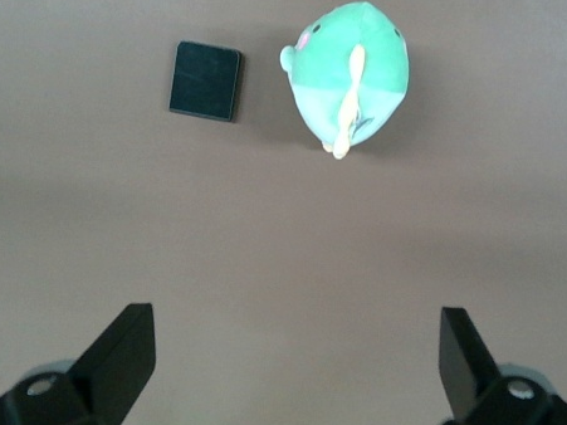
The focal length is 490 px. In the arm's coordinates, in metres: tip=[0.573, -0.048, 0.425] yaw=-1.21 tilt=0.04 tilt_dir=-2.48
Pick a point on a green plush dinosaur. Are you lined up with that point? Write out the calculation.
Green plush dinosaur: at (346, 67)
Going straight down, the gripper lands at: (317, 138)
Gap right in the image ≈ 0.026 m
Gap up in the image ≈ 0.084 m
Image right, in the arm's axes = (cos(yaw), sin(yaw)) = (cos(-1.21), sin(-1.21)) = (0.353, -0.936)
Image up, in the arm's axes = (-sin(yaw), cos(yaw)) = (0.936, 0.353)
Move = gap right × image right + gap up × image up = 0.026 × (0.353, -0.936) + 0.084 × (0.936, 0.353) = (0.088, 0.005) m
Goal = tip + move = (0.573, -0.048) + (0.088, 0.005) = (0.661, -0.043) m
Distance to move = √(0.088² + 0.005²) = 0.088 m
Lined up (within 0.02 m)? 0.088 ≥ 0.02, so no
